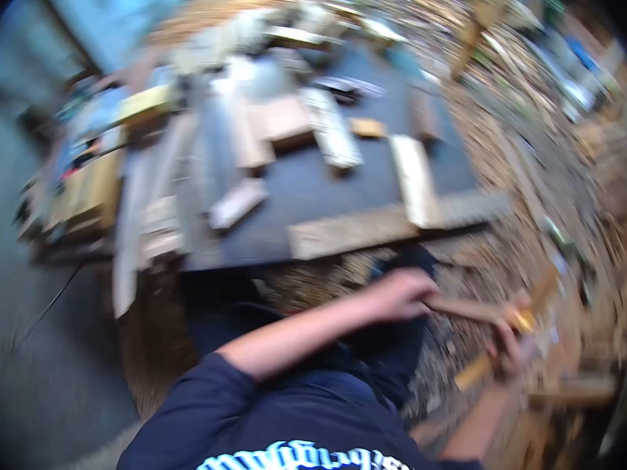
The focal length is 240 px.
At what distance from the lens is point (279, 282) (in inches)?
37.74

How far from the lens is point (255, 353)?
0.913 feet

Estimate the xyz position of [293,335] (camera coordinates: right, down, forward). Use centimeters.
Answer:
(-2.6, 13.3, 29.9)

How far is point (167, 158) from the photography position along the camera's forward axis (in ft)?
1.301

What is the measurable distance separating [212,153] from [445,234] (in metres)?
1.071

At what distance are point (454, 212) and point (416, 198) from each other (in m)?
0.072

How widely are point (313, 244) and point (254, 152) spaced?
175 millimetres

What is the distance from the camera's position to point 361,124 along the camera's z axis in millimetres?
376

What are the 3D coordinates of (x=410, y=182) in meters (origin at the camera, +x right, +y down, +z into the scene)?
(0.149, -0.081, 0.346)

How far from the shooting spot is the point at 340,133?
1.230 feet

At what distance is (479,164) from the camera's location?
114.5 centimetres

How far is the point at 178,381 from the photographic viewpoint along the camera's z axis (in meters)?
0.248

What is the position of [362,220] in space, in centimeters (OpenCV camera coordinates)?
(7.0, -2.0, 34.2)

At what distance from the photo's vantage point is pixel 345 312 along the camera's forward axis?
0.328 m

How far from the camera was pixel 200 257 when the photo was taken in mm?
354

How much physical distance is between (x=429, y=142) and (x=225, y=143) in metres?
0.358

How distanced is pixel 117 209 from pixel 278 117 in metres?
0.377

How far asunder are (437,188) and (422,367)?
39.52 inches
